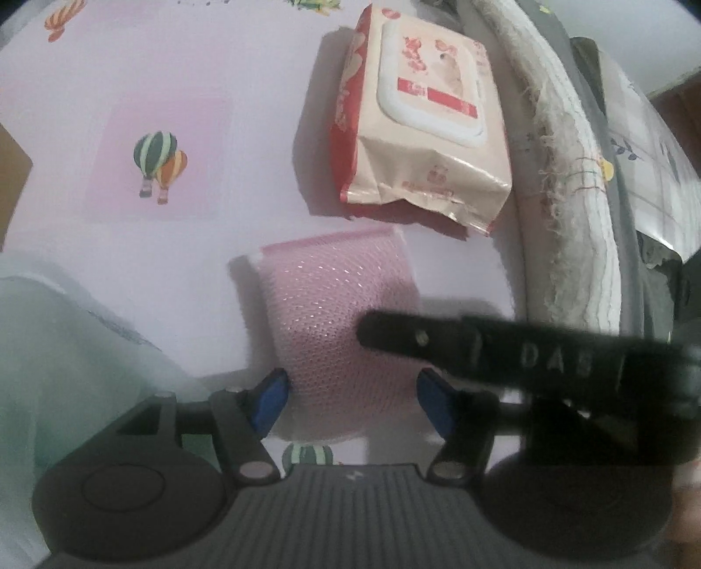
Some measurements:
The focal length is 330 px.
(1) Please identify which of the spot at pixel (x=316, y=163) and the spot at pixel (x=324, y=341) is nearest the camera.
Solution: the spot at pixel (x=324, y=341)
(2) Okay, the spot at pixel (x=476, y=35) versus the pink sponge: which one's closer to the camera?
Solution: the pink sponge
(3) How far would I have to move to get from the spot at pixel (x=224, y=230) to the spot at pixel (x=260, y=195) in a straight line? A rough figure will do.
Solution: 30 mm
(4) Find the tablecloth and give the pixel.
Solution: (x=176, y=245)
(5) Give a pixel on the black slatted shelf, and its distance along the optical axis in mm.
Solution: black slatted shelf not found
